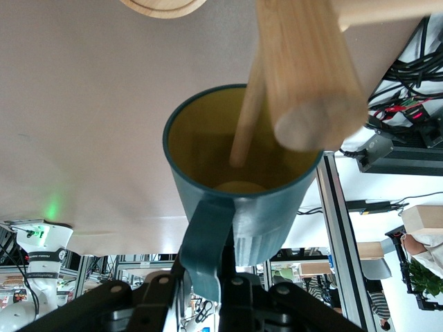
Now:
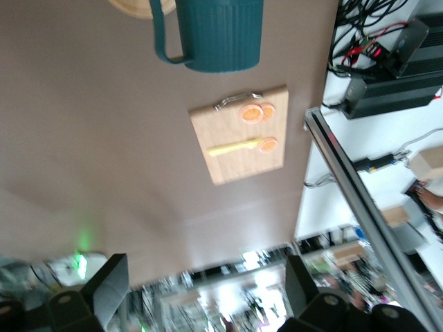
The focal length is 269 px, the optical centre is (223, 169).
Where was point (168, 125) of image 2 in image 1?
hidden
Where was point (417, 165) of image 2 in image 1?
[410, 218]
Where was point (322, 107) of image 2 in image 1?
[337, 151]
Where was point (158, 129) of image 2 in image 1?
[152, 134]
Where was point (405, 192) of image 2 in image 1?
[388, 234]
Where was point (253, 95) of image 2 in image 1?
hidden
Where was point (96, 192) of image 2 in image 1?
[71, 175]
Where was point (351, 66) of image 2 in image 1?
[384, 120]
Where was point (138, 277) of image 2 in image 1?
[104, 249]
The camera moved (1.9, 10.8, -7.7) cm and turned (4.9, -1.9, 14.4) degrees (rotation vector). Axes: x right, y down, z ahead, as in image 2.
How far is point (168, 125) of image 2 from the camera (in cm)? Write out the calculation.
Same point in image 1: hidden, so can't triangulate
Depth by eye ≈ 64.8 cm
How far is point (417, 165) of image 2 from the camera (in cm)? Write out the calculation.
Same point in image 1: (410, 218)
Lens distortion: small
With the camera's turn undone = (410, 218) rotated by (-4.9, 1.9, -14.4) degrees = (435, 192)
Parallax in y = 192 - 165 = 27 px
Pixels from centre = 192 - 169 = 23 px
Depth = (focal length · move down - pixels from centre · move ahead) / parallax = (269 · 10.8 - 23 · (-7.7)) / 27 = (2905.2 - (-177.1)) / 27 = 3082.3 / 27 = 114.2 cm
